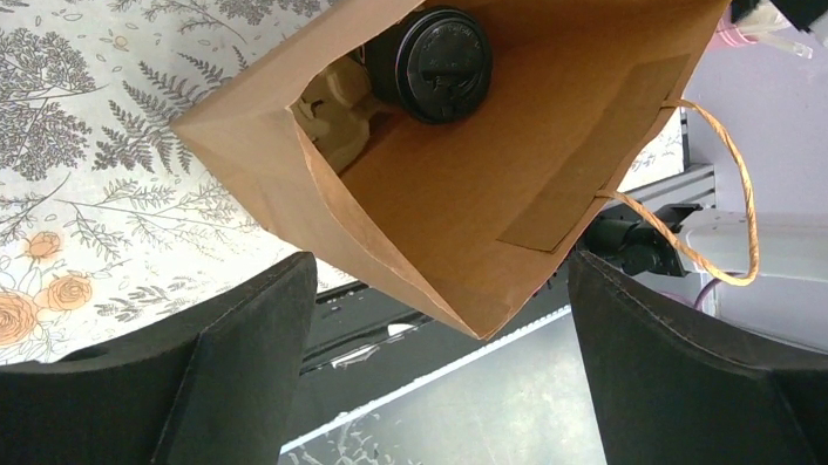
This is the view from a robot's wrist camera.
Q: Q: lateral offset of the black lid at column 443, row 54 from the end effector's fingertips.
A: 0.4 centimeters left
Q: Is the gripper going to be short of the black lid at column 443, row 54 even after moving 10 centimeters in the direction it points?
A) Yes B) No
A: A) Yes
Q: How far off are the gripper fingertips from the bag at column 450, row 219?
A) 15.4 centimeters B) 28.8 centimeters
A: A) 15.4 centimeters
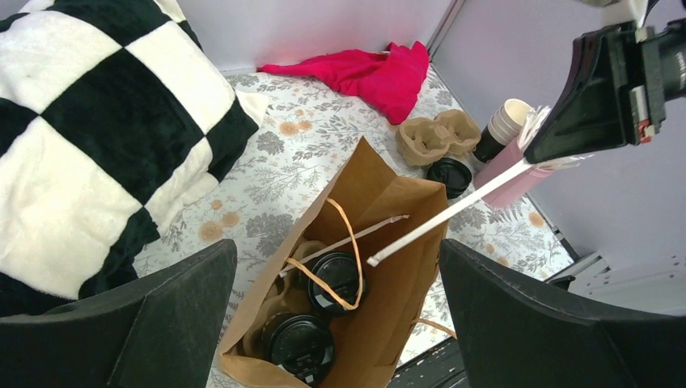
Q: Q: lateral offset of the white paper-wrapped stick at column 522, row 166 from the end effector's fingertips.
A) 17.9 centimeters left B) 17.9 centimeters right
A: B) 17.9 centimeters right
Q: Is the gripper going to be short of the white paper-wrapped stick at column 522, row 166 even after moving 40 centimeters in the direction it points?
A) No B) Yes
A: A) No
Q: How far off are the gripper fingertips from the bag at column 377, row 196?
A) 7.2 centimeters B) 14.0 centimeters C) 27.2 centimeters
A: C) 27.2 centimeters
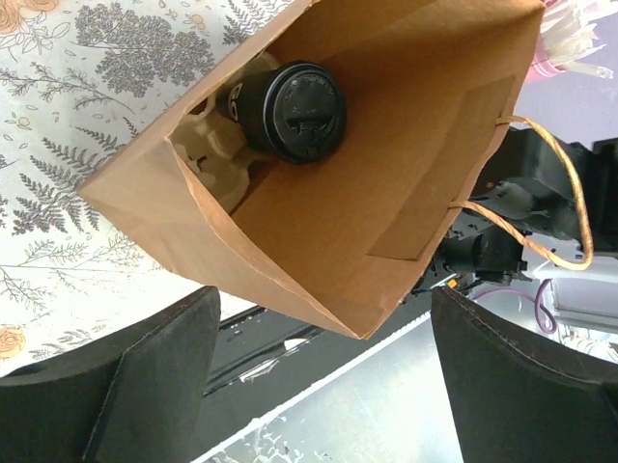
Q: Q: lateral offset of the bag at column 321, row 248 from the end effector's fingertips.
A: 0.7 centimeters left
Q: Is the gripper going to be short of the black lid at column 304, row 110 even after moving 9.6 centimeters in the direction it points?
A) No B) Yes
A: B) Yes
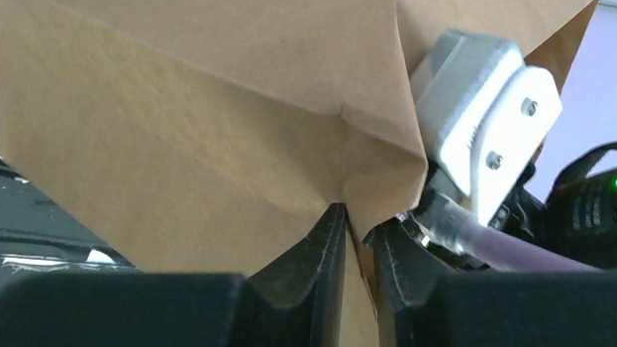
Q: Q: lateral offset of the bag at column 182, row 57 from the end effector's fingertips.
A) 5.8 centimeters left B) 5.8 centimeters right
A: A) 5.8 centimeters left
Q: Is the gripper going to be short of the bag at column 182, row 57 even after moving 6 centimeters in the direction it points?
A) Yes B) No
A: B) No
